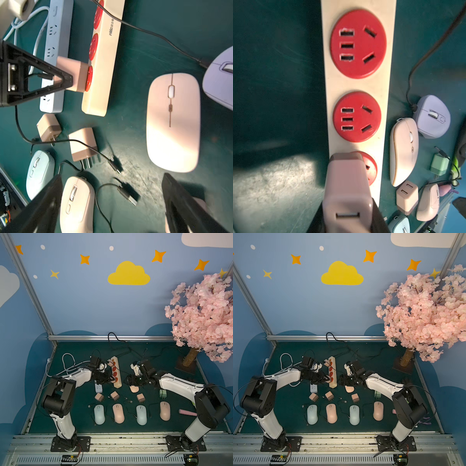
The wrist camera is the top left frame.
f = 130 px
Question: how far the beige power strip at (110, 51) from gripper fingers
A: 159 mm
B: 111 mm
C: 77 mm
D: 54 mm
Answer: A

